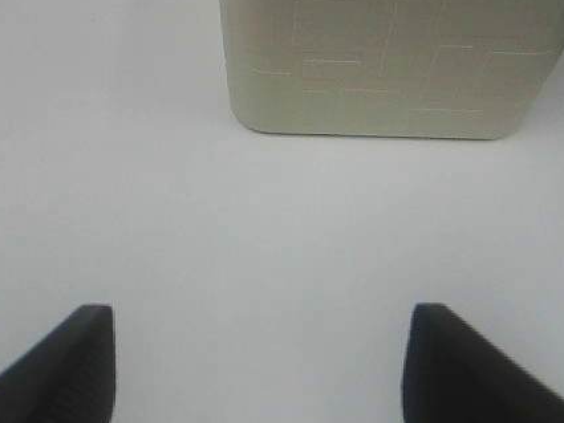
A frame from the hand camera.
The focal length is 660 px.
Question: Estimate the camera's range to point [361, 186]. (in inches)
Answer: ~18.3 inches.

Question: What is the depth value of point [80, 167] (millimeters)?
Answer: ~461 millimeters.

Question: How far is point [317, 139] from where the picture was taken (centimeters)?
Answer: ~48.9 centimeters.

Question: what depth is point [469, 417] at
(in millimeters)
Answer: ~94 millimeters.

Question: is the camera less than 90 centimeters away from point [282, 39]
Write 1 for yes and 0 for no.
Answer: 1

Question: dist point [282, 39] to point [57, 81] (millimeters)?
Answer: ~202 millimeters.

